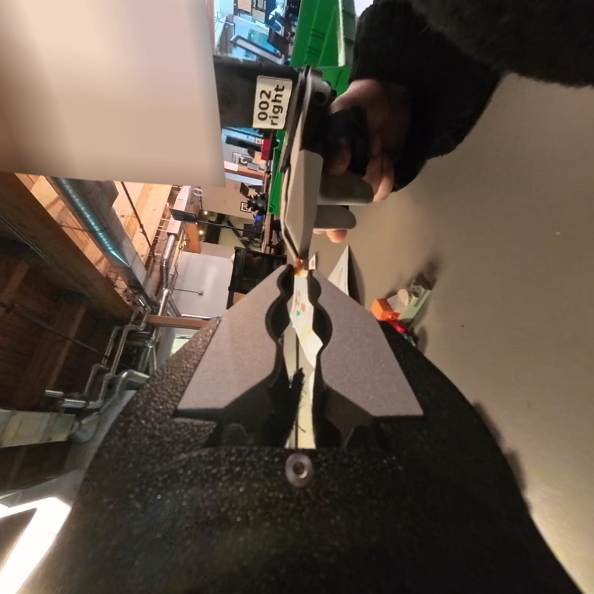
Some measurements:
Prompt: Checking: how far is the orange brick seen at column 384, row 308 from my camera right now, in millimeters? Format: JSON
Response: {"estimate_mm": 192}

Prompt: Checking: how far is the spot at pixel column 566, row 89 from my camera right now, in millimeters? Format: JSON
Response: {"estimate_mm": 117}

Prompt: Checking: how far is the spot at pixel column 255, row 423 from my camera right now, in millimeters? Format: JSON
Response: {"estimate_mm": 71}

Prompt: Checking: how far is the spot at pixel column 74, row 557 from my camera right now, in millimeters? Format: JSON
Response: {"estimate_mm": 41}

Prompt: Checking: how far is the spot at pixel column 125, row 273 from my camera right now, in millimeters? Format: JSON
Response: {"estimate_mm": 3994}

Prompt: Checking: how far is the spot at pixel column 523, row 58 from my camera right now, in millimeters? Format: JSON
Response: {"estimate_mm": 63}

